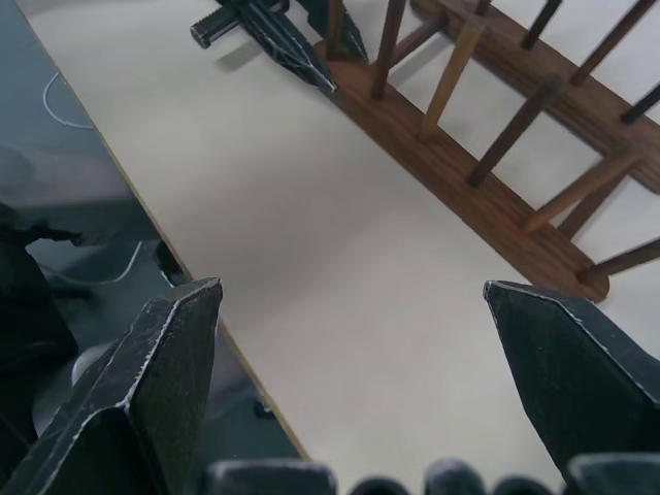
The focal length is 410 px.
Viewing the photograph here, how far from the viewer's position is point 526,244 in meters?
0.233

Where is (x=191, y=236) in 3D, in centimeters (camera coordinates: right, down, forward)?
(-7.4, -0.7, 23.2)

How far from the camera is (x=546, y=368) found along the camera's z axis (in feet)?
0.259

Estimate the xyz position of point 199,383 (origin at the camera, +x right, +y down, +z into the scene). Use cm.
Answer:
(-2.6, 2.8, 8.5)

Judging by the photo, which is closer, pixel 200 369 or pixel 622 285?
pixel 200 369

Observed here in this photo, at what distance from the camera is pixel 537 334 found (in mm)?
82

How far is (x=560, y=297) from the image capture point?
79 mm

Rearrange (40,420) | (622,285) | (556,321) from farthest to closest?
(40,420) → (622,285) → (556,321)

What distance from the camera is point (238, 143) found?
0.254 m

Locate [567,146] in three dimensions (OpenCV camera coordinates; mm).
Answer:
(162, -67, 264)

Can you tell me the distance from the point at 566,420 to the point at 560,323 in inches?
0.69

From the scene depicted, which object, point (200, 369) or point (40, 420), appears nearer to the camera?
point (200, 369)

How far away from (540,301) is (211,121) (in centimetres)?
23.1

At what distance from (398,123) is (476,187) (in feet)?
0.207

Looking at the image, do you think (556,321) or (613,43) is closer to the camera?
(556,321)

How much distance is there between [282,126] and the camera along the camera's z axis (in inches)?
10.25

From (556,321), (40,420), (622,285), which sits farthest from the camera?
(40,420)

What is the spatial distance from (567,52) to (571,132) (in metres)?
0.071

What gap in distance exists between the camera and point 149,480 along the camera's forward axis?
62 mm

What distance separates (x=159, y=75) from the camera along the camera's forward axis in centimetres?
27.0

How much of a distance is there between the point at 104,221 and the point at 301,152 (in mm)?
328

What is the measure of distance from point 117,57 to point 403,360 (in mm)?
269

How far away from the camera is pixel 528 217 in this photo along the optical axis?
0.234 meters
